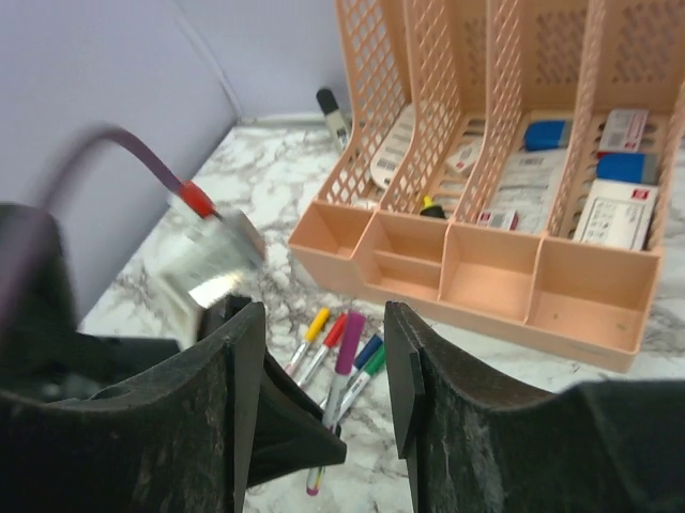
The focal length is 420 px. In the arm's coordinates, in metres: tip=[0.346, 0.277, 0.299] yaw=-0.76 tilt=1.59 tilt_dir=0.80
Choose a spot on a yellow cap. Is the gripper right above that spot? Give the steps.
Yellow cap: pixel (324, 312)
Spot straight below the gripper: (448, 482)
Gap right in the picture ~ -0.105 m
Gap up in the picture ~ 0.182 m
Picture right, in the arm's axes = (cos(yaw), sin(yaw)) = (cos(-0.76), sin(-0.76)) = (0.725, -0.689)
Picture up, in the arm's axes = (-sin(yaw), cos(yaw)) = (0.689, 0.725)
Move = gap right * picture right + gap up * picture up = -0.105 * (0.725, -0.689) + 0.182 * (0.689, 0.725) = (0.049, 0.204) m
Target = tip + move = (0.346, 0.277) + (0.049, 0.204) = (0.395, 0.481) m
Distance to move = sqrt(0.049**2 + 0.204**2) = 0.210 m
Lined up (within 0.02 m)? 0.210 >= 0.02, so no
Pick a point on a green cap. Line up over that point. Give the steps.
Green cap: pixel (377, 360)
Spot straight below the gripper: (448, 482)
Gap right in the picture ~ -0.049 m
Gap up in the picture ~ 0.113 m
Picture right, in the arm's axes = (cos(yaw), sin(yaw)) = (cos(-0.76), sin(-0.76)) = (0.725, -0.689)
Picture up, in the arm's axes = (-sin(yaw), cos(yaw)) = (0.689, 0.725)
Move = gap right * picture right + gap up * picture up = -0.049 * (0.725, -0.689) + 0.113 * (0.689, 0.725) = (0.042, 0.116) m
Target = tip + move = (0.346, 0.277) + (0.042, 0.116) = (0.388, 0.393) m
Distance to move = sqrt(0.042**2 + 0.116**2) = 0.123 m
Lined up before the move (within 0.02 m)? 0.123 >= 0.02, so no
